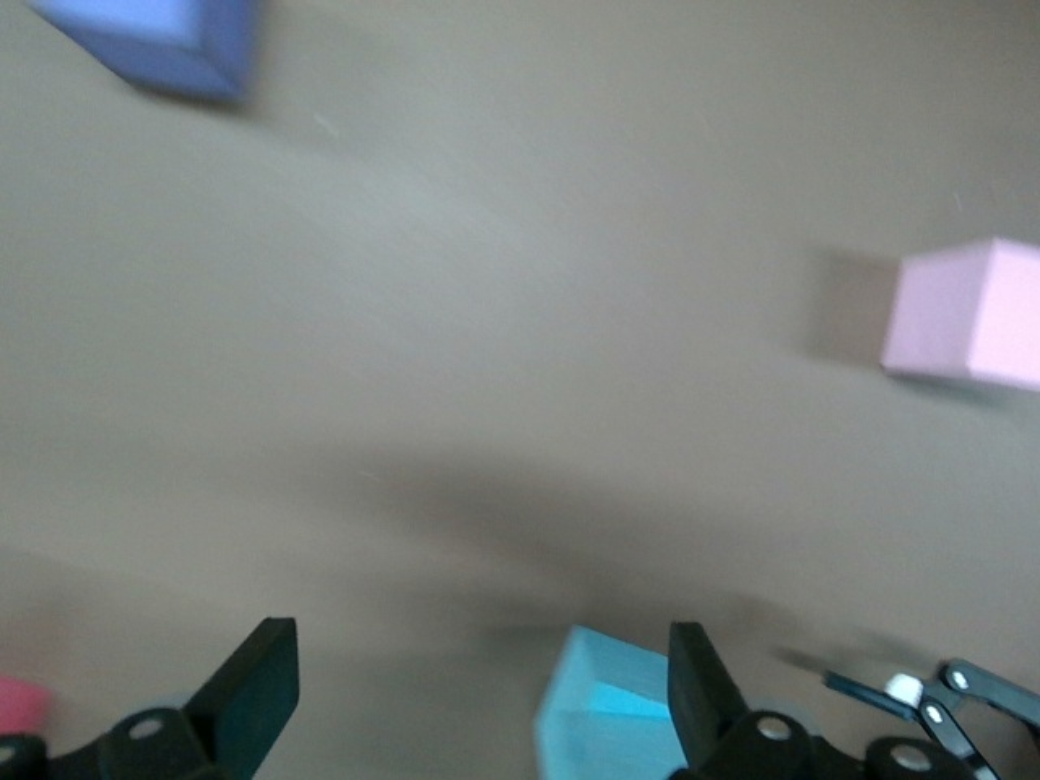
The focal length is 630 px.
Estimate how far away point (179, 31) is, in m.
0.249
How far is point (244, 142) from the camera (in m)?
0.311
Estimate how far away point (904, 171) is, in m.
0.337
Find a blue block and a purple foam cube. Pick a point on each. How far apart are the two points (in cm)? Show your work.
Blue block: pixel (182, 47), depth ≈ 25.6 cm
Purple foam cube: pixel (966, 312), depth ≈ 28.5 cm
Difference in the image plane ≈ 35.8 cm
Depth difference = 28.5 - 25.6 = 2.9 cm
Distance = √(difference in the image plane² + depth difference²) = √(35.8² + 2.9²) = 35.9 cm
